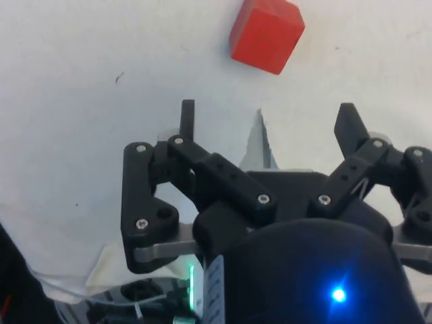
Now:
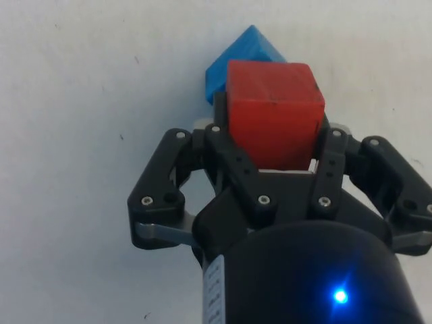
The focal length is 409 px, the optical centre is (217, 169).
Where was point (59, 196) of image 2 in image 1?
out of view
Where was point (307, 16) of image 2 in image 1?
out of view
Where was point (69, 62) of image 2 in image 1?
out of view
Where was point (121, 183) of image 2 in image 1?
out of view
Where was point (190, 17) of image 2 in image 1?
out of view
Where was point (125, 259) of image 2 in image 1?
out of view
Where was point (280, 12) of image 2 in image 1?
out of view
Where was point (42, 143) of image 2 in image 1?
out of view
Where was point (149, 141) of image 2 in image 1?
out of view
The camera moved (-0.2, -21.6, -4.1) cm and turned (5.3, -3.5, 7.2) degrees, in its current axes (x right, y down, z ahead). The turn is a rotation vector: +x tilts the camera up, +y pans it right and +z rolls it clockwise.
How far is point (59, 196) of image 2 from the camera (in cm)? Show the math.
Same point in image 1: out of view, so can't triangulate
Depth by eye: about 37.9 cm
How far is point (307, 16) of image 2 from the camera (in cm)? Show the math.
Same point in image 1: out of view, so can't triangulate
Depth by eye: about 29.0 cm
